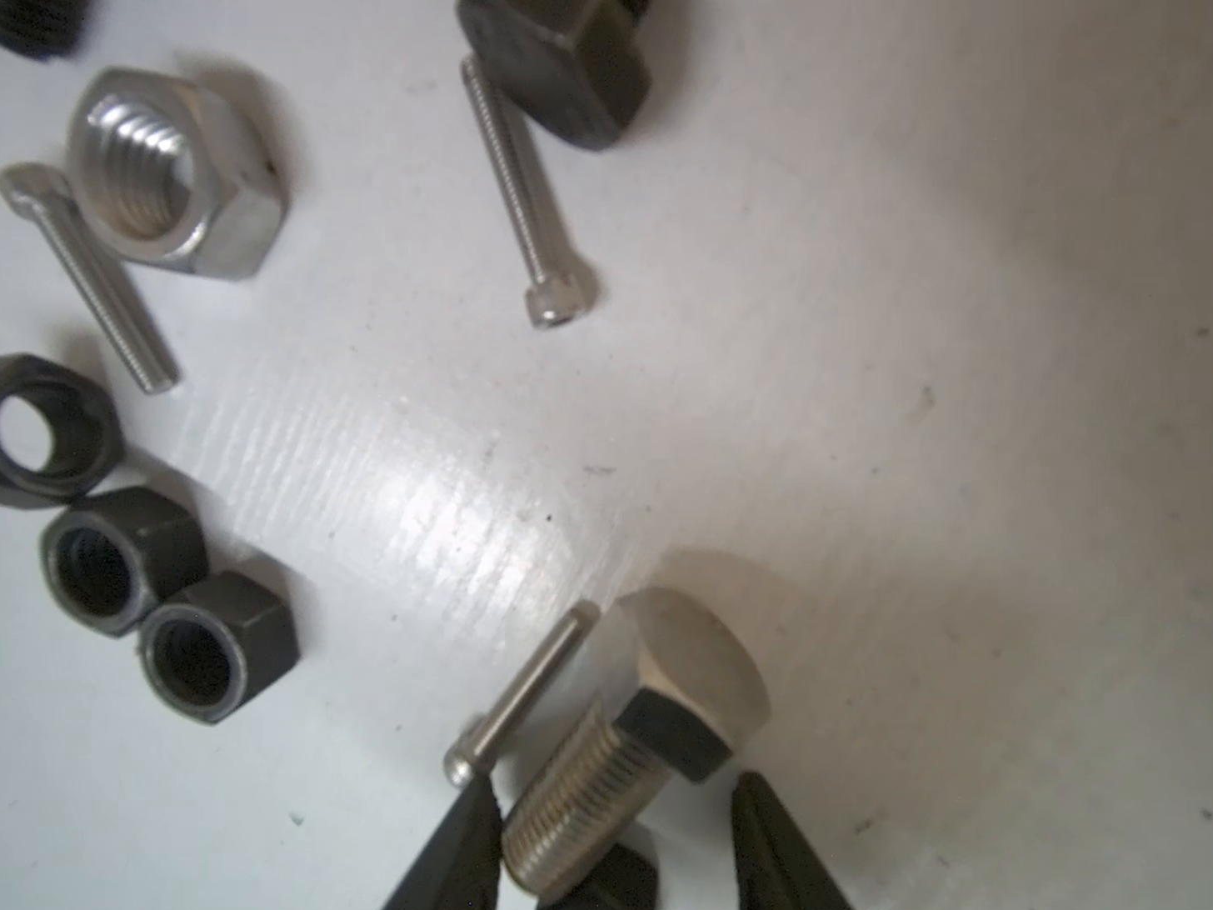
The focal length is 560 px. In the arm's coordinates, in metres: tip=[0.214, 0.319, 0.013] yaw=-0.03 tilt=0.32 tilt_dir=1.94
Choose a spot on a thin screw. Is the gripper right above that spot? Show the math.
Thin screw: at (473, 755)
Spot straight below the gripper: (610, 806)
Gap right in the image ~ -0.023 m
Gap up in the image ~ 0.008 m
Image right, in the arm's axes = (cos(yaw), sin(yaw)) = (cos(-0.03), sin(-0.03)) = (1.000, -0.030)
Image up, in the arm's axes = (-sin(yaw), cos(yaw)) = (0.030, 1.000)
Move = gap right * image right + gap up * image up = -0.023 * (1.000, -0.030) + 0.008 * (0.030, 1.000) = (-0.023, 0.009) m
Target = tip + move = (0.214, 0.319) + (-0.023, 0.009) = (0.191, 0.328) m
Length of the move = sqrt((-0.023)**2 + 0.009**2) = 0.025 m
Lined up (within 0.02 m)? 0.025 >= 0.02, so no
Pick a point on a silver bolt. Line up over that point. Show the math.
Silver bolt: at (34, 189)
Spot straight below the gripper: (610, 806)
Gap right in the image ~ -0.089 m
Gap up in the image ~ 0.093 m
Image right, in the arm's axes = (cos(yaw), sin(yaw)) = (cos(-0.03), sin(-0.03)) = (1.000, -0.030)
Image up, in the arm's axes = (-sin(yaw), cos(yaw)) = (0.030, 1.000)
Move = gap right * image right + gap up * image up = -0.089 * (1.000, -0.030) + 0.093 * (0.030, 1.000) = (-0.086, 0.096) m
Target = tip + move = (0.214, 0.319) + (-0.086, 0.096) = (0.128, 0.415) m
Length of the move = sqrt((-0.086)**2 + 0.096**2) = 0.129 m
Already lined up (within 0.02 m)? 0.129 >= 0.02, so no
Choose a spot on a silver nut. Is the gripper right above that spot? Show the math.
Silver nut: at (173, 178)
Spot straight below the gripper: (610, 806)
Gap right in the image ~ -0.067 m
Gap up in the image ~ 0.095 m
Image right, in the arm's axes = (cos(yaw), sin(yaw)) = (cos(-0.03), sin(-0.03)) = (1.000, -0.030)
Image up, in the arm's axes = (-sin(yaw), cos(yaw)) = (0.030, 1.000)
Move = gap right * image right + gap up * image up = -0.067 * (1.000, -0.030) + 0.095 * (0.030, 1.000) = (-0.064, 0.097) m
Target = tip + move = (0.214, 0.319) + (-0.064, 0.097) = (0.150, 0.416) m
Length of the move = sqrt((-0.064)**2 + 0.097**2) = 0.116 m
Lined up (within 0.02 m)? 0.116 >= 0.02, so no
